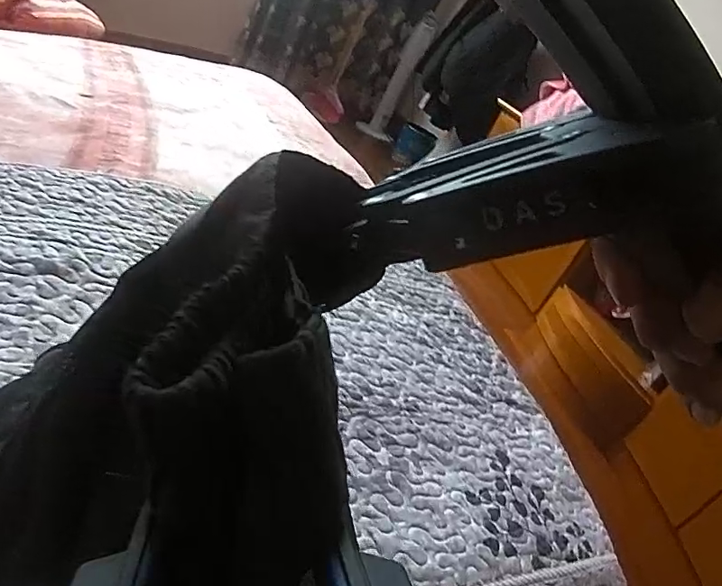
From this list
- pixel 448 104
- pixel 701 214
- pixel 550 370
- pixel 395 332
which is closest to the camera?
pixel 701 214

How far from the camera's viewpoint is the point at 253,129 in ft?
3.829

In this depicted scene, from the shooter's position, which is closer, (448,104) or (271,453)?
(271,453)

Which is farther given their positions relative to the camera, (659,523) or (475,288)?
(475,288)

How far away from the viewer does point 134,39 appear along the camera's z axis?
2.794 meters

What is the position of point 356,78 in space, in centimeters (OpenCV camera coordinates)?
(2.0, -140.1, 345.8)

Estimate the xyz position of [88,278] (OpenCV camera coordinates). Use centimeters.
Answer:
(-28.7, -2.2, 54.1)

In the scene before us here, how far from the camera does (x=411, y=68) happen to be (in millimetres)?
3408

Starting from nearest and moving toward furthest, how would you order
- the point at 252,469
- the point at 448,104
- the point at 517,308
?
the point at 252,469 → the point at 517,308 → the point at 448,104

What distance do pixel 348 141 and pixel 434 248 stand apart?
3.223 metres

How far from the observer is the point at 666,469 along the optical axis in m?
1.601

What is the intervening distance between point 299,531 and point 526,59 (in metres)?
2.815

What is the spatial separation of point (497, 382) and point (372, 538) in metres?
0.379

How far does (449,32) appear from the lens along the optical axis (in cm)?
257.5

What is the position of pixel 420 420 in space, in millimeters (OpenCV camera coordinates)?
(70, 144, 625)

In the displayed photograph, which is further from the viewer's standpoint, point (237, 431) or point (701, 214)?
point (701, 214)

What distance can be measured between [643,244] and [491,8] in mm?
2773

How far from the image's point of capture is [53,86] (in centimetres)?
95.0

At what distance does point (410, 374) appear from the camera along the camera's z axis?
0.685 metres

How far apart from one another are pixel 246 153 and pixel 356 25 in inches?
103.68

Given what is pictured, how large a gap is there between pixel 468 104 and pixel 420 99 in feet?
3.069

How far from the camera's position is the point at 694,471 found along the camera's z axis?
1517 mm

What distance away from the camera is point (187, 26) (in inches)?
113.81
